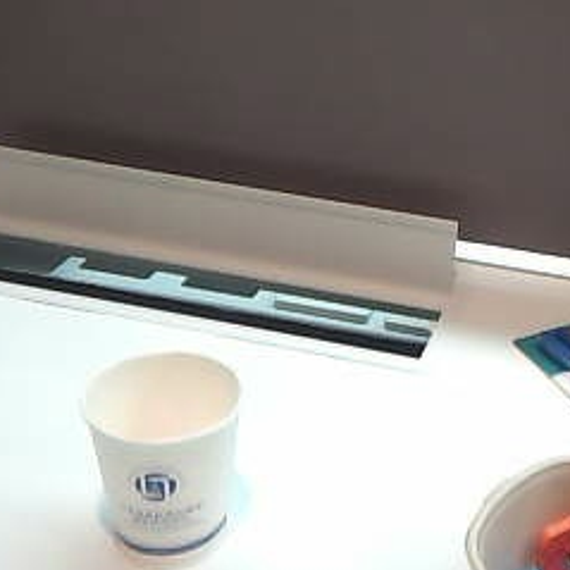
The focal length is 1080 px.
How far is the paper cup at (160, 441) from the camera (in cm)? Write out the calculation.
Physical span: about 9.5 cm
Edges: (160, 354), (160, 554)
Span in pixels = 554 - 354 = 200 px
Distance = focal length * physical span / span in pixels = 1080 * 9.5 / 200 = 51.3 cm
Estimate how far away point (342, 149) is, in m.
0.782
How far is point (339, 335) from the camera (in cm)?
71.5
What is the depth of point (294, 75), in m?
0.762
